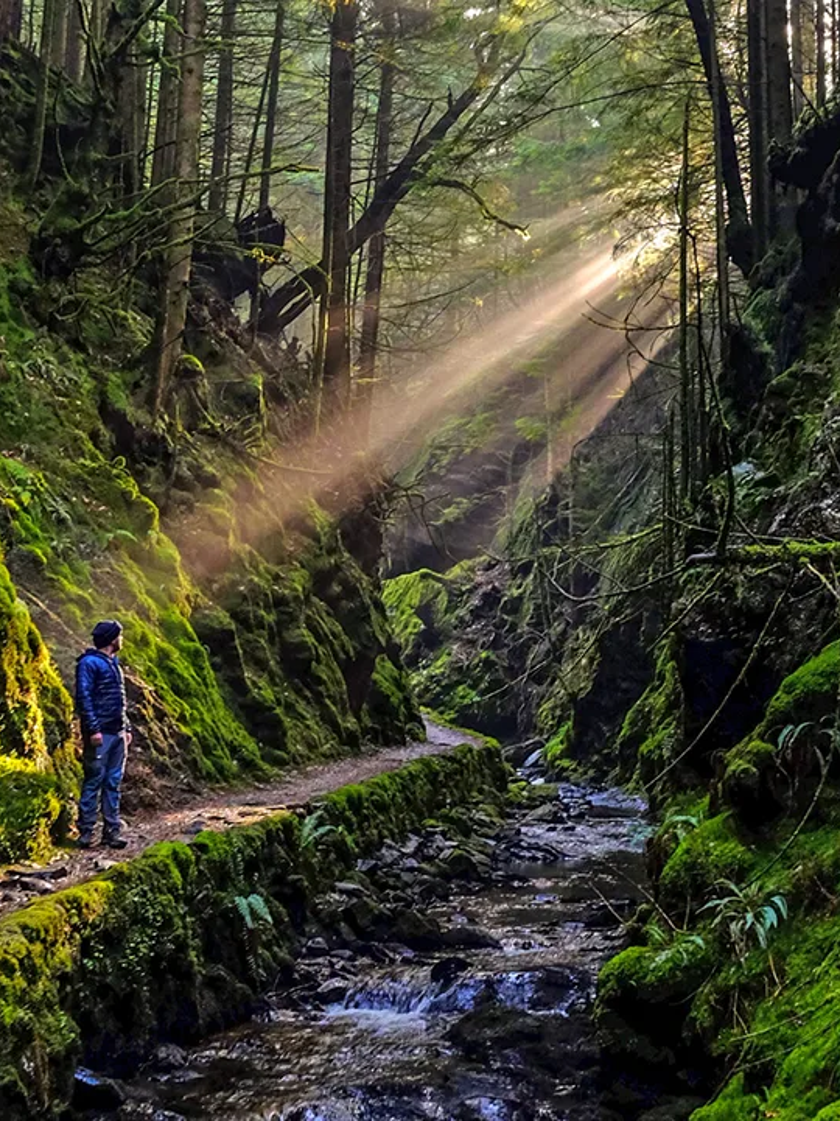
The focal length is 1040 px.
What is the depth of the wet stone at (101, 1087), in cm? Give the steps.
Edges: (72, 1096), (123, 1096)
Physical span ≈ 29.7 cm
Apparent span = 123 - 72 = 51 px
Distance = focal length · physical span / apparent span = 1040 · 29.7 / 51 = 605.6 cm
